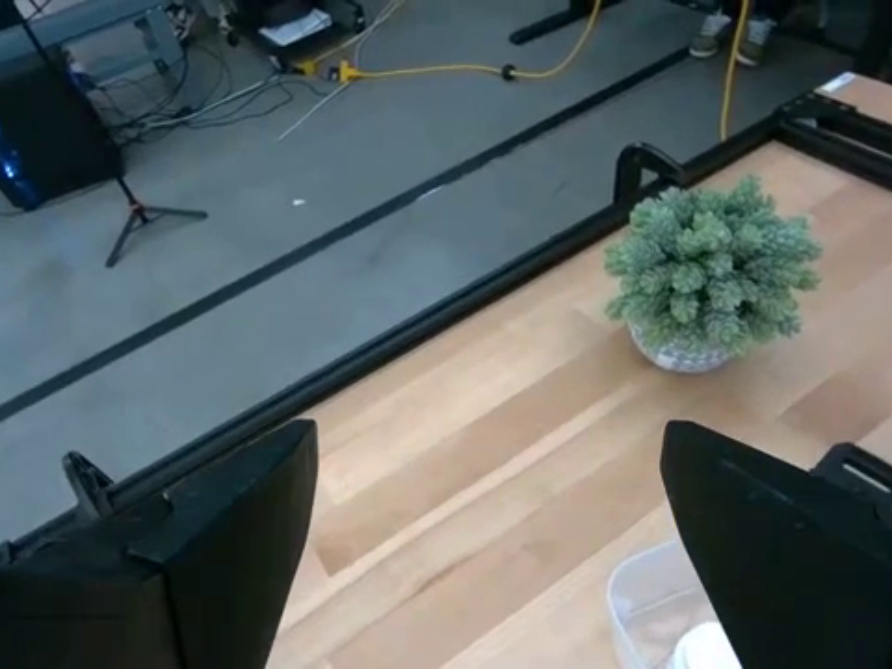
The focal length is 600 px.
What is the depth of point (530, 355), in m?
0.543
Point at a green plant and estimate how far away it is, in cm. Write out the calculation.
Pixel: (712, 259)
Opposite edges: (713, 192), (713, 348)
Span in pixels = 348 - 192 = 156 px
Physical span ≈ 11.8 cm
Distance from the camera = focal length × physical span / span in pixels = 600 × 11.8 / 156 = 45.4 cm
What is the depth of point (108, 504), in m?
0.490
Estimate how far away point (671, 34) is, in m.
2.745
